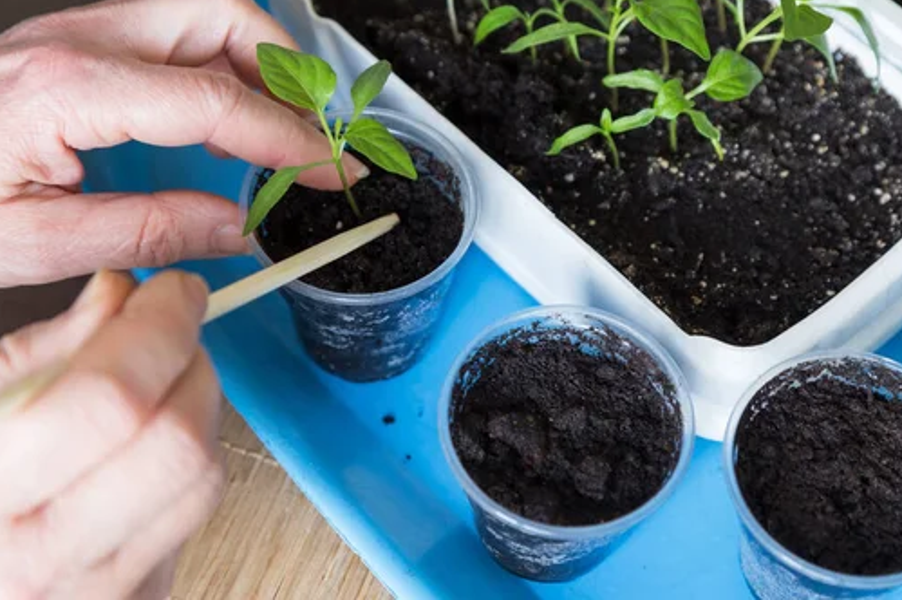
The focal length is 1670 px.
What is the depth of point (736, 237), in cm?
52.5
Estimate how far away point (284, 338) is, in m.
0.533
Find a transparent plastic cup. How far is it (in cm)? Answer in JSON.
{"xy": [554, 539], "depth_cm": 44.7}
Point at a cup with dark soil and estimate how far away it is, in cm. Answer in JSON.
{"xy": [564, 438], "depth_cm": 46.7}
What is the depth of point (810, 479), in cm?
45.8
